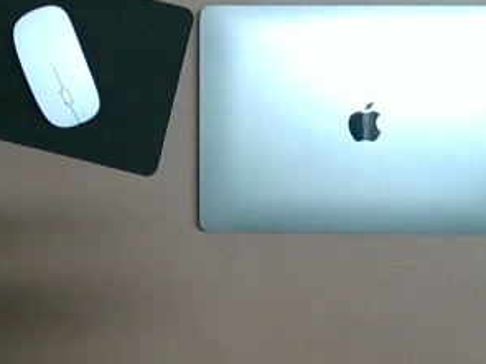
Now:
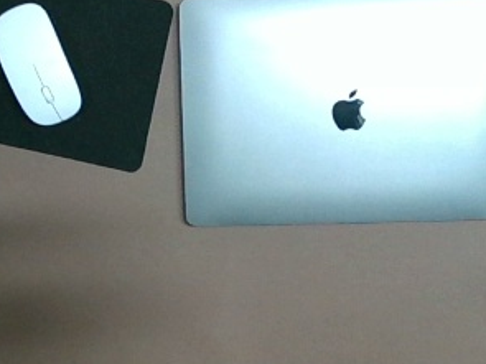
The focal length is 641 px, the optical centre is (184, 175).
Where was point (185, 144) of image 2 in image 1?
[201, 150]
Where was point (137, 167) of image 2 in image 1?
[153, 171]
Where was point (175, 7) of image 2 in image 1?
[196, 14]
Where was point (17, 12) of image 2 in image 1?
[38, 14]
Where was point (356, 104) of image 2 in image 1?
[372, 116]
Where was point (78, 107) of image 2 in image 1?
[96, 110]
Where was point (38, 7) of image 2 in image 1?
[60, 9]
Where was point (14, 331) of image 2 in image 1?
[24, 331]
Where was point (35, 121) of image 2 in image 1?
[53, 122]
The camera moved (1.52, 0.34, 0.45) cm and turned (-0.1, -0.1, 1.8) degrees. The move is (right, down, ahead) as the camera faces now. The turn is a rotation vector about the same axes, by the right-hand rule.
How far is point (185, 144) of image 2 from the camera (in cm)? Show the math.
Match in image 1: (201, 150)
Lens distortion: small
Without the rotation = (201, 150) rotated by (0.1, 0.1, -1.8) degrees = (201, 148)
Parallax in x = 201 - 185 = 16 px
Pixels from centre = 201 - 184 = 17 px
Depth = (focal length × move right - pixels from centre × move ahead) / parallax = (641 × 1.52 - 17 × 0.45) / 16 = (974.32 - 7.65) / 16 = 966.67 / 16 = 60.4 cm
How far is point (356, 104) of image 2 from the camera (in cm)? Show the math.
Match in image 1: (372, 116)
Lens distortion: small
Without the rotation = (372, 116) rotated by (0.1, 0.1, -1.8) degrees = (371, 109)
Parallax in x = 371 - 356 = 15 px
Pixels from centre = 371 - 184 = 187 px
Depth = (focal length × move right - pixels from centre × move ahead) / parallax = (641 × 1.52 - 187 × 0.45) / 15 = (974.32 - 84.15) / 15 = 890.17 / 15 = 59.3 cm
